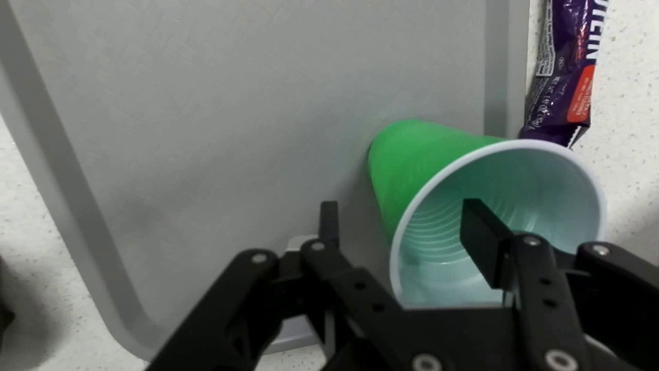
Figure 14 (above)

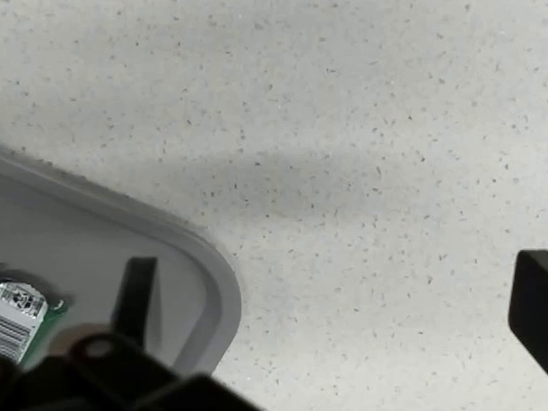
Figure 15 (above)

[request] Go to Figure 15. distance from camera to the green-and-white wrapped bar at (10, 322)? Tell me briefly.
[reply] 363 millimeters from the camera.
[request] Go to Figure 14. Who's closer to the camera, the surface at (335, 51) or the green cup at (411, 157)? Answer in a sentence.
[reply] The green cup at (411, 157) is in front.
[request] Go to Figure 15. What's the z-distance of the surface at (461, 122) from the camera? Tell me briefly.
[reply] Around 348 millimeters.
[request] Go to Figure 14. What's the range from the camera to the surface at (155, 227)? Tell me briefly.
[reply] Somewhere near 258 millimeters.
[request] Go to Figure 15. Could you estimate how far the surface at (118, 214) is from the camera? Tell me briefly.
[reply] Somewhere near 341 millimeters.
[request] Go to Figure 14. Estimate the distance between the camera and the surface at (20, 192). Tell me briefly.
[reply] Depth: 240 millimeters.
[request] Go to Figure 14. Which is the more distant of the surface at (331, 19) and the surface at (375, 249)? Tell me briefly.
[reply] the surface at (375, 249)
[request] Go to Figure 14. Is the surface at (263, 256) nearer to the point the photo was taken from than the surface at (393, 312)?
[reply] no
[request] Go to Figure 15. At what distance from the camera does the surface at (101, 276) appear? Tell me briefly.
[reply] Looks like 376 millimeters.
